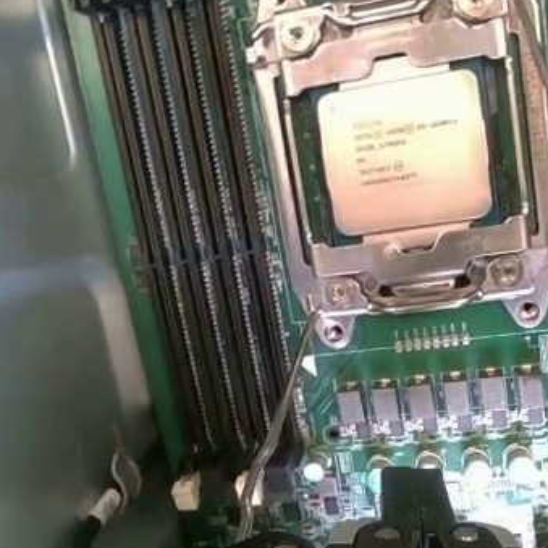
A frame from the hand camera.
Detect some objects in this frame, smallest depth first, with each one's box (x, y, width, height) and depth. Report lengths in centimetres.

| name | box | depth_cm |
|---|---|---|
| silver cylindrical capacitor | [506, 446, 31, 41] | 18.1 |
| silver cylindrical capacitor | [462, 448, 31, 39] | 18.4 |
| black PCIe slot | [92, 13, 126, 444] | 18.6 |
| silver cylindrical capacitor | [415, 451, 30, 19] | 19.0 |
| silver cylindrical capacitor | [365, 454, 26, 44] | 19.5 |

